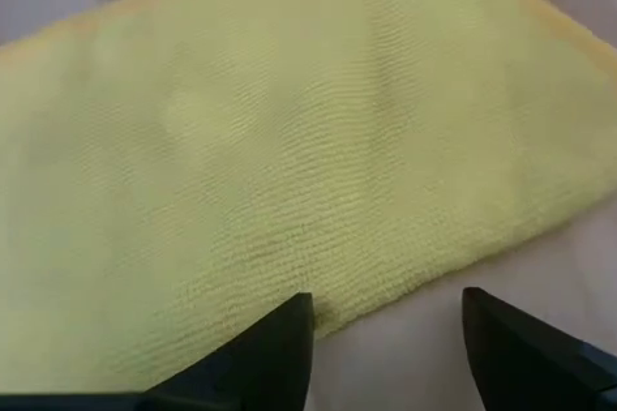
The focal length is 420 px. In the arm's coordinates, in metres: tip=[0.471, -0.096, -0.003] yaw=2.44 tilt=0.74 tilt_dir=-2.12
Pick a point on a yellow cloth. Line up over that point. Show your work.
Yellow cloth: pixel (206, 154)
Going straight down, the gripper lands at: (384, 310)
Error right in the image ≈ -0.051 m
Error up in the image ≈ 0.047 m
Image right, in the arm's axes = (cos(yaw), sin(yaw)) = (cos(2.44), sin(2.44)) = (-0.764, 0.645)
Image up, in the arm's axes = (-sin(yaw), cos(yaw)) = (-0.645, -0.764)
Move = error right · image right + error up · image up = -0.051 · (-0.764, 0.645) + 0.047 · (-0.645, -0.764) = (0.009, -0.069) m
Goal = tip + move = (0.471, -0.096) + (0.009, -0.069) = (0.480, -0.165) m
Length of the move = √(0.009² + (-0.069)²) = 0.070 m
Lined up before the move (within 0.02 m)? 0.070 ≥ 0.02, so no
